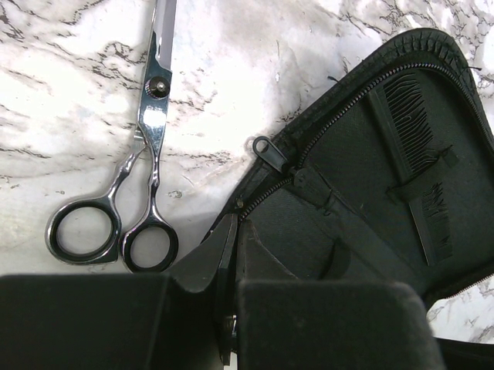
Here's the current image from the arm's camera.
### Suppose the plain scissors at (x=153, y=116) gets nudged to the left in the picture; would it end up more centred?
no

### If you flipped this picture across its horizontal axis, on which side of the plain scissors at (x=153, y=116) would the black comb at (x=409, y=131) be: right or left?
right

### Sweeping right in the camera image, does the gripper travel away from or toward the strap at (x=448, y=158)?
toward

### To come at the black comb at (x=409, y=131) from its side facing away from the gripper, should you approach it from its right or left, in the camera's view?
right

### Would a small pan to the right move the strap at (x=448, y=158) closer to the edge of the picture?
no

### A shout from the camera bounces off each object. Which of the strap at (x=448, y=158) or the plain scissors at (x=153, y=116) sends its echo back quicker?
the plain scissors

